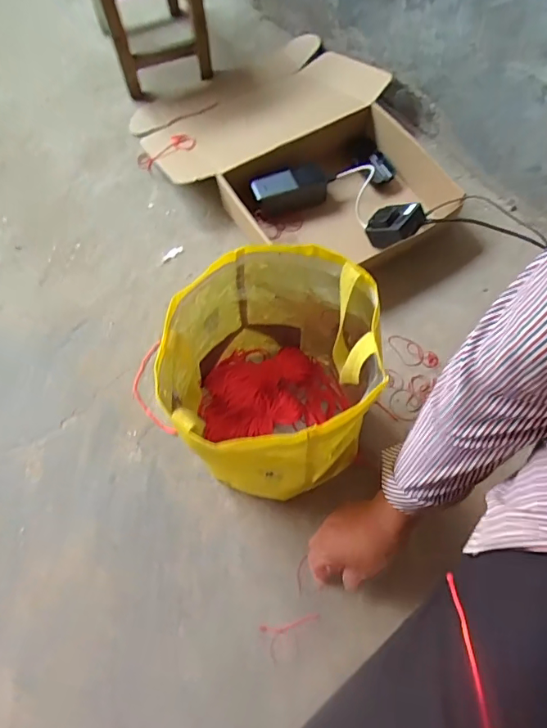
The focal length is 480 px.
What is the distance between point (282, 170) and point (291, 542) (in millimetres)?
595

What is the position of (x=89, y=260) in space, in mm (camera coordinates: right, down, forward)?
(-312, -176, 819)

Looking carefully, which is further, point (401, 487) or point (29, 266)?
point (29, 266)

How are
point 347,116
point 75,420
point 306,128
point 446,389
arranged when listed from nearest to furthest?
1. point 446,389
2. point 75,420
3. point 347,116
4. point 306,128

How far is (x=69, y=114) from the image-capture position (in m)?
1.074

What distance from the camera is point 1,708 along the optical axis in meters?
0.561

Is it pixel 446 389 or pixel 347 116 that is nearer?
pixel 446 389

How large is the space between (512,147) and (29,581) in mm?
946

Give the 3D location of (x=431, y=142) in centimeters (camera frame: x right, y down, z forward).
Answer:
(28.5, -40.1, 87.4)

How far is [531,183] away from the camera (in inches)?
30.37

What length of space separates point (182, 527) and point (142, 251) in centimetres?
47.6

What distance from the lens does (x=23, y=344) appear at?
76.4cm

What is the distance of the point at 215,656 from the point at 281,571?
0.124 metres

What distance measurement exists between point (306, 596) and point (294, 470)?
0.195m

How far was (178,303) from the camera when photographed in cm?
52.3

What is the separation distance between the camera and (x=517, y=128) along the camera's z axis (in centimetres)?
74.4

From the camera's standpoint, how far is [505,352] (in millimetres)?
358

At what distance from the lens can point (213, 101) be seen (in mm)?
948

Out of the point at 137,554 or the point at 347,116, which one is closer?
the point at 137,554

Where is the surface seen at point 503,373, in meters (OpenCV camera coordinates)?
(0.174, 0.007, 0.365)

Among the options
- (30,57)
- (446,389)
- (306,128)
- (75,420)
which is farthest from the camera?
(30,57)

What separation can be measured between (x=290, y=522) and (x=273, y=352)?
0.255 meters

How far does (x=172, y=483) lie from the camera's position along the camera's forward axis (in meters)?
0.677
